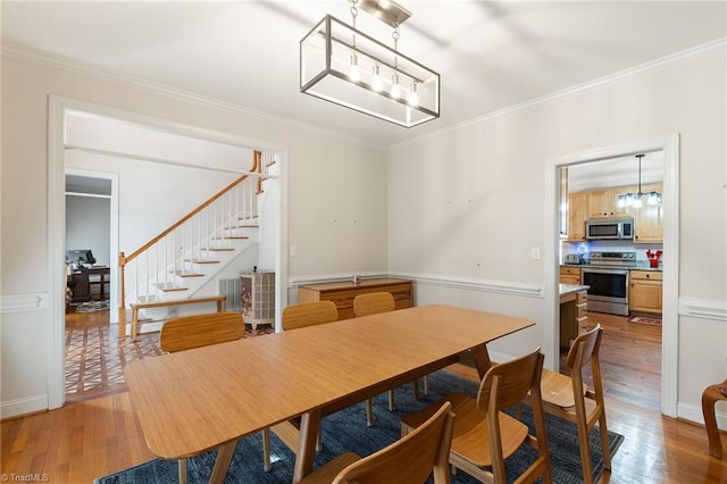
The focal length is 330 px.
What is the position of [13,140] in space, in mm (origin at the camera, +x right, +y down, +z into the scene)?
(-2544, -738, 2363)

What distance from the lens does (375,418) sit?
242 cm

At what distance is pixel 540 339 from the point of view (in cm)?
318

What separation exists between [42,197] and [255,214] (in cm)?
371

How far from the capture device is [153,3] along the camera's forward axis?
1.91m

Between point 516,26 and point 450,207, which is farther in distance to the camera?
point 450,207

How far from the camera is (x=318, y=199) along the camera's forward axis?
4008 millimetres

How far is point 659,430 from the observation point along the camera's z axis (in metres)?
2.27

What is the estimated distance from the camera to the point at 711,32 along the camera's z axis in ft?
7.04

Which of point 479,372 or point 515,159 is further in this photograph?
point 515,159

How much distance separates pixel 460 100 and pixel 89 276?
782cm

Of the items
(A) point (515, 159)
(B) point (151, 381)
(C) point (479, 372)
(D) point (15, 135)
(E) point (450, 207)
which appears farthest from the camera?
(E) point (450, 207)

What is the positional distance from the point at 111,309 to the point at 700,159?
7.08 metres

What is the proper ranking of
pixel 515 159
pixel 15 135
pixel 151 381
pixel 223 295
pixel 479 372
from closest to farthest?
pixel 151 381
pixel 479 372
pixel 15 135
pixel 515 159
pixel 223 295

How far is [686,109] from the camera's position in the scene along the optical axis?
7.88 feet

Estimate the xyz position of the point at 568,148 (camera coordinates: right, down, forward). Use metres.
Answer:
(1.88, -0.86, 2.99)

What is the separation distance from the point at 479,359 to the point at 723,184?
6.97 ft

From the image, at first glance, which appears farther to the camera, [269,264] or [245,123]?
[269,264]

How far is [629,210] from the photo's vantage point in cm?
606

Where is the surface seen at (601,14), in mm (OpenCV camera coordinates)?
(1431, -1370, 1958)

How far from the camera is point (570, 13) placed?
1945mm

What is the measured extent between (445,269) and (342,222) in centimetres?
144

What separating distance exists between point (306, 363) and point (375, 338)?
51cm
